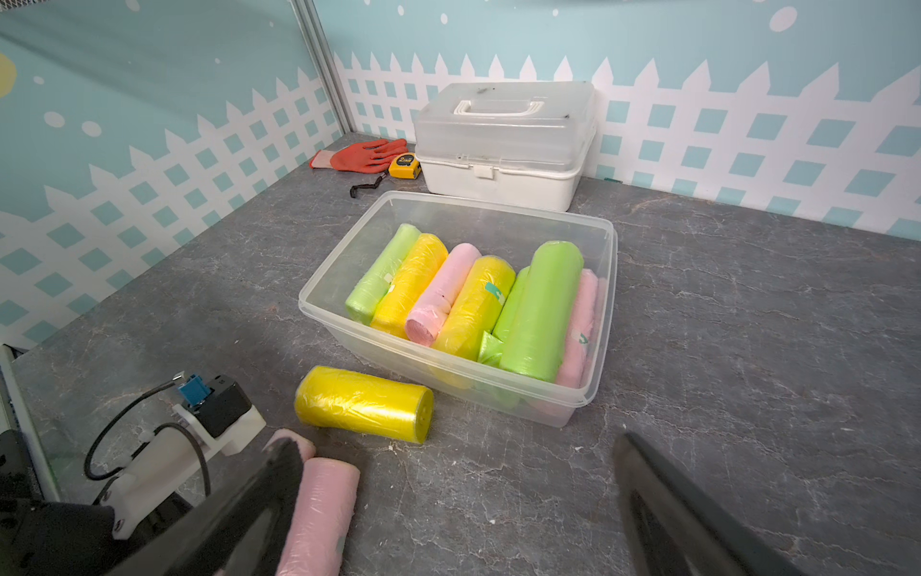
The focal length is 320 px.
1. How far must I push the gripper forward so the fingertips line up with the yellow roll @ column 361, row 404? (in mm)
Approx. 158 mm.
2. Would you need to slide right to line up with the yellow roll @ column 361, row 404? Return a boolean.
false
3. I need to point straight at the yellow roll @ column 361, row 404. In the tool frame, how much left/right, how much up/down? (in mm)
Left: 88 mm, then down: 145 mm.
